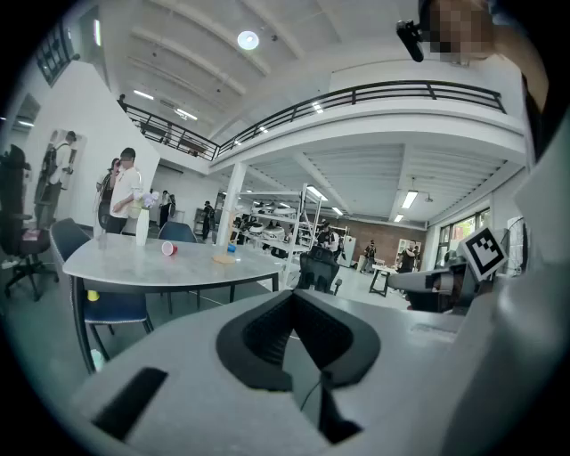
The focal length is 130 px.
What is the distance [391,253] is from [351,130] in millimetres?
5373

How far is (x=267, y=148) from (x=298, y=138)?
75.1 centimetres

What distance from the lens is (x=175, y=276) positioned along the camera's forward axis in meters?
0.429

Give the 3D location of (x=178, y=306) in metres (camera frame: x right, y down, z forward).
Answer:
(-1.138, 0.843, 1.016)

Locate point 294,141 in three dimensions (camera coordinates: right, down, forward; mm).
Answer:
(79, -1426, 2072)

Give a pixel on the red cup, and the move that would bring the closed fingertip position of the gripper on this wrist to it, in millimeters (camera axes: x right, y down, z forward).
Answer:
(166, 249), offset (-687, 86, 476)

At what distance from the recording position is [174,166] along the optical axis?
13.061 feet

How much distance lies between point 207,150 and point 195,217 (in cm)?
278.2

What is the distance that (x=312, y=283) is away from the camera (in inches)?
65.53

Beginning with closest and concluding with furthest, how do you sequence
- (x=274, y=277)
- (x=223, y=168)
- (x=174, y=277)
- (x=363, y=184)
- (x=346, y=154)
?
1. (x=174, y=277)
2. (x=274, y=277)
3. (x=346, y=154)
4. (x=363, y=184)
5. (x=223, y=168)

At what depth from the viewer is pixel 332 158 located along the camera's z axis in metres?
2.592

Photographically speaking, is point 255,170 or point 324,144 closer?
point 324,144

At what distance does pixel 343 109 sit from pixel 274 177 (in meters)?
3.274

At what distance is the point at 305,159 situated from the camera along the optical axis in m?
2.716

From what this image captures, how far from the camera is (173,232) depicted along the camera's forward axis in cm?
121.3

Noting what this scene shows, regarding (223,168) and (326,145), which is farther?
(223,168)

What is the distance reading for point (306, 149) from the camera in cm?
211.5

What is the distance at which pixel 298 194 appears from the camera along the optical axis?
1.938 metres
